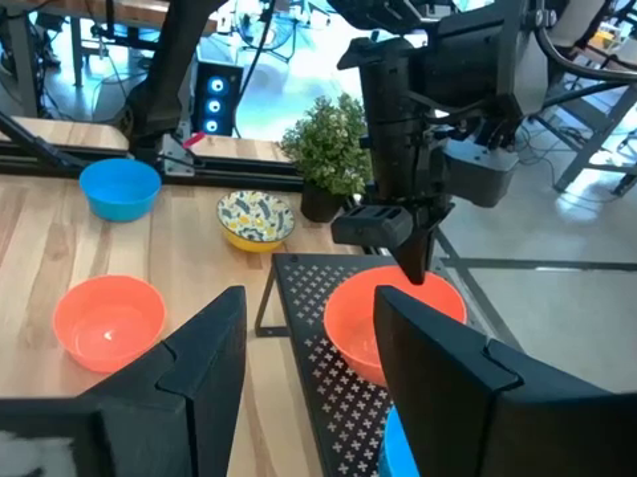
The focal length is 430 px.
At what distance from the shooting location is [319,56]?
428.1 cm

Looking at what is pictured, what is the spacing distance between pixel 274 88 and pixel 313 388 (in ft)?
11.14

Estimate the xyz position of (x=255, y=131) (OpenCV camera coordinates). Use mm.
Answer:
(-421, -704, 2821)

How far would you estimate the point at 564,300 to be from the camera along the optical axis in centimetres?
238.1

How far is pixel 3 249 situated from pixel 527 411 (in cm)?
65.9

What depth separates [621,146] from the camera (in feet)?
12.05

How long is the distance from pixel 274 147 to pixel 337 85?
3167mm

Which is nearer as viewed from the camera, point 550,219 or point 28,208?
point 28,208

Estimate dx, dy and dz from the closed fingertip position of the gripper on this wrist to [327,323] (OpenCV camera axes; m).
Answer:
(0.006, 0.055, 0.262)

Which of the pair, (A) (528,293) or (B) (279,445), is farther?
(A) (528,293)

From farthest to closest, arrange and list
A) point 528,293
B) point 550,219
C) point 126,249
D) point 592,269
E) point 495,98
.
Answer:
point 550,219 → point 592,269 → point 528,293 → point 126,249 → point 495,98

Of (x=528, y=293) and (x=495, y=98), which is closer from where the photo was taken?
(x=495, y=98)

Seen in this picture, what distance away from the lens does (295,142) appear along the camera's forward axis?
2.201 ft

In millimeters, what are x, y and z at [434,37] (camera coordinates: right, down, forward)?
(81, -143, 313)

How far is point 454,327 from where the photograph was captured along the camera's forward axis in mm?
83

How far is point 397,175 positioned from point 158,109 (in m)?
0.42

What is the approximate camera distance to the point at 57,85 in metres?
2.57

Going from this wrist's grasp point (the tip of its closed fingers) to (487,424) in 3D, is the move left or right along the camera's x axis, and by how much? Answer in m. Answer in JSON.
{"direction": "right", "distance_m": 0.023}

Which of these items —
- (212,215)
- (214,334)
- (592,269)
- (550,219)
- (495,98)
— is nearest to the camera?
(214,334)

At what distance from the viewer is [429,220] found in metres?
0.38

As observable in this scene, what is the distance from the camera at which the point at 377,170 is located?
37.0 cm

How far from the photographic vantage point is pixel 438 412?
0.08 metres

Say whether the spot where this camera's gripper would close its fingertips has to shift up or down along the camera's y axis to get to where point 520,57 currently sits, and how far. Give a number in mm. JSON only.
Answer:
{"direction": "up", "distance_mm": 134}

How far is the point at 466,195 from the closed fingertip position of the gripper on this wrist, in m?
0.28

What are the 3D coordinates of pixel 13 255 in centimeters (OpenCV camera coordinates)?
(-40.5, 2.2, 53.7)

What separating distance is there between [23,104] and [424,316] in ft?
6.22

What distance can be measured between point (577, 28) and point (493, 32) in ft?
10.04
